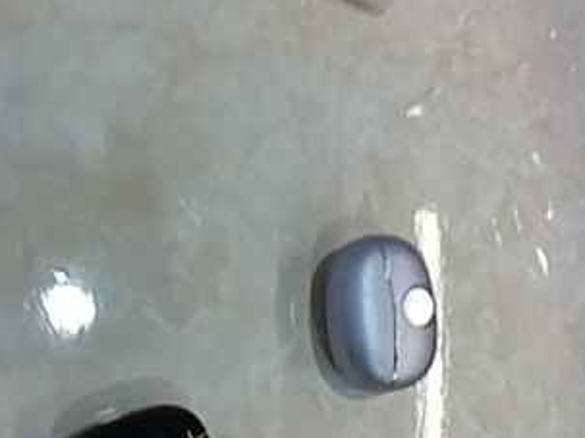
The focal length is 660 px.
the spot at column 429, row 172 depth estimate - 32 centimeters
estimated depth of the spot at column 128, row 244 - 24 centimeters
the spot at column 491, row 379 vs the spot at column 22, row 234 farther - The spot at column 491, row 379
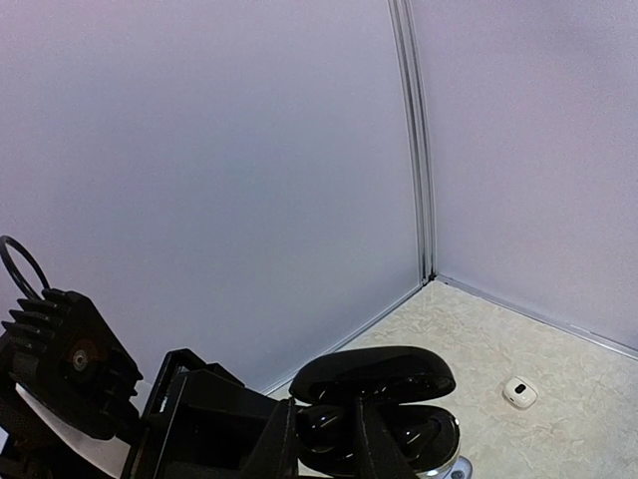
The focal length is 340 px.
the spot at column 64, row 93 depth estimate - 30 centimeters
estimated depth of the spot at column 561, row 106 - 41 centimeters
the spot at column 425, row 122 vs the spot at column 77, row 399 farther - The spot at column 425, row 122
